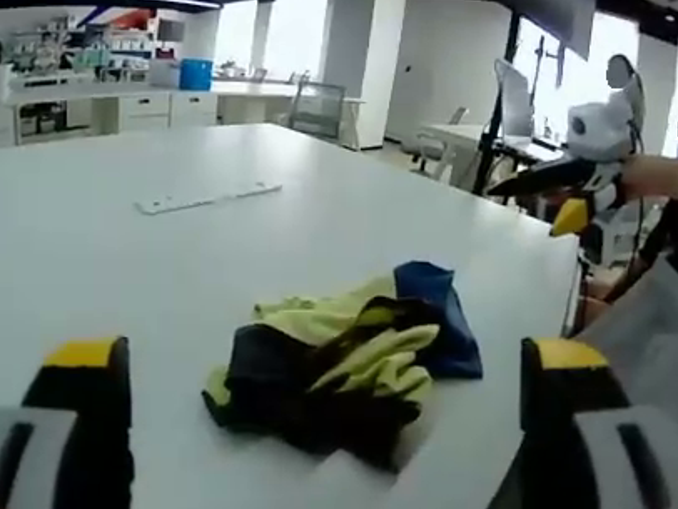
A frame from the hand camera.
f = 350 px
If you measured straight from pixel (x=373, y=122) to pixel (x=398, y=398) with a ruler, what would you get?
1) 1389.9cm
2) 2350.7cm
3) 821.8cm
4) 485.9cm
4

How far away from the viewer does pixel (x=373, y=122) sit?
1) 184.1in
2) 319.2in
1

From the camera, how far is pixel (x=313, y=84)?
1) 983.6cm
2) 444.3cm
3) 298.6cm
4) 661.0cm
3

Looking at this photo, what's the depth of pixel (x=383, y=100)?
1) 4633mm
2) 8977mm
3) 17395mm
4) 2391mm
1

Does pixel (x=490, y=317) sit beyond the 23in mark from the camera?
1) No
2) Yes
1

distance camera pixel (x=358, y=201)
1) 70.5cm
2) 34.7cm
1

